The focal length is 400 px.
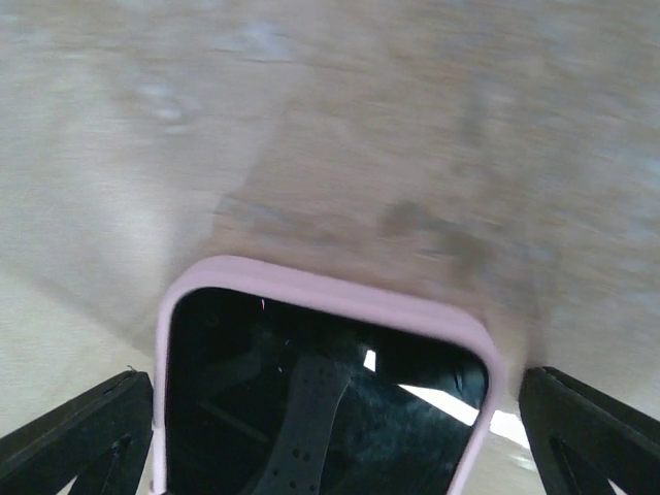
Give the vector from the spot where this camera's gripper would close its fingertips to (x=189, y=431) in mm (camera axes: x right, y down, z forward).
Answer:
(-35, 10, 0)

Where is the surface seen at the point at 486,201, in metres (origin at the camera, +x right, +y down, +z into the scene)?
(0.031, -0.010, 0.082)

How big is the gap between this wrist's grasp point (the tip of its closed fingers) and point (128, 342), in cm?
5.6

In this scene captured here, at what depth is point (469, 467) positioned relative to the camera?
9.6cm

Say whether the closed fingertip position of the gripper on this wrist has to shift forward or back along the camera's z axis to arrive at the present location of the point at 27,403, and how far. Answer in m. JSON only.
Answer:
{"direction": "forward", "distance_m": 0.022}

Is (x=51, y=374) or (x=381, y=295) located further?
(x=51, y=374)

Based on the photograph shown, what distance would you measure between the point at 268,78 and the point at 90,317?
0.08m

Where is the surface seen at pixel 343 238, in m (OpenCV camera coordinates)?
(0.003, -0.002, 0.088)

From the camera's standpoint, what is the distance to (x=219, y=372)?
91 mm

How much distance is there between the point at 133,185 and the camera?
8.9cm

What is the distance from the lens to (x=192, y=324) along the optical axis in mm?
89

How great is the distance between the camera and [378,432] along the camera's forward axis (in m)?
0.09

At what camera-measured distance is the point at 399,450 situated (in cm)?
9.4

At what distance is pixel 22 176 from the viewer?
0.302ft

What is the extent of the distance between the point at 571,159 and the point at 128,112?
0.09 meters

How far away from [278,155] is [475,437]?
78 millimetres

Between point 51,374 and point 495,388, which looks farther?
point 51,374

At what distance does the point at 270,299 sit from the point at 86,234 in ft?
0.16

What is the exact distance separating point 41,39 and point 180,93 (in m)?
0.03

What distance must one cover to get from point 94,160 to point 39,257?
3.1 cm

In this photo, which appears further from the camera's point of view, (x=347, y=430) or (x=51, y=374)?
(x=51, y=374)

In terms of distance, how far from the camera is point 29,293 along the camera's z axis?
0.10 metres

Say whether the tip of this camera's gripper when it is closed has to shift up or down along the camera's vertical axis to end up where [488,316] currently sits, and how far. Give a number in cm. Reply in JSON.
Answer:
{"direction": "up", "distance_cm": 1.9}

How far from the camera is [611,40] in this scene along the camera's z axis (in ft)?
0.23

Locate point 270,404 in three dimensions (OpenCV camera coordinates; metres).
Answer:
(-0.014, 0.036, 0.092)
